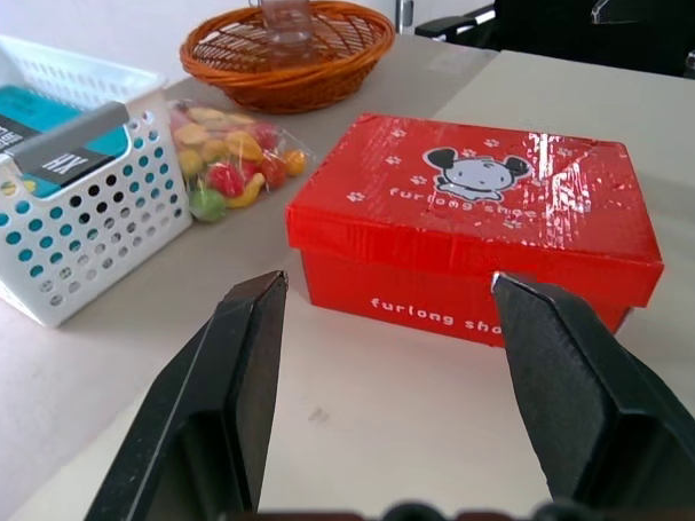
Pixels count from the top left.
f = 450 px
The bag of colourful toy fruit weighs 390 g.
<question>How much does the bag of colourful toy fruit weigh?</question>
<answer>The bag of colourful toy fruit weighs 390 g.</answer>
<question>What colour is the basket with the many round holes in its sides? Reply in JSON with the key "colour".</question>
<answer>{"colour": "white"}</answer>
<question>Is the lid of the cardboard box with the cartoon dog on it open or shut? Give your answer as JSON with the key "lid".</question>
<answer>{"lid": "shut"}</answer>
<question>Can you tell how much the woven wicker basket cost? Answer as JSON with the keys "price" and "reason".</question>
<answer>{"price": null, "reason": "The photo doesn't show what the basket cost, so I can't tell."}</answer>
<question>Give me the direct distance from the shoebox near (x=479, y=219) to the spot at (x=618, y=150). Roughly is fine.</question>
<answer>13 cm</answer>
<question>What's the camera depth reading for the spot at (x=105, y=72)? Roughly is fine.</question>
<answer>35 cm</answer>
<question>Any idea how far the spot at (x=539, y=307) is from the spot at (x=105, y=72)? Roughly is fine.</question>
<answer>38 cm</answer>
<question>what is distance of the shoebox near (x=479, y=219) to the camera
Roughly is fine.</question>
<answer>25 cm</answer>
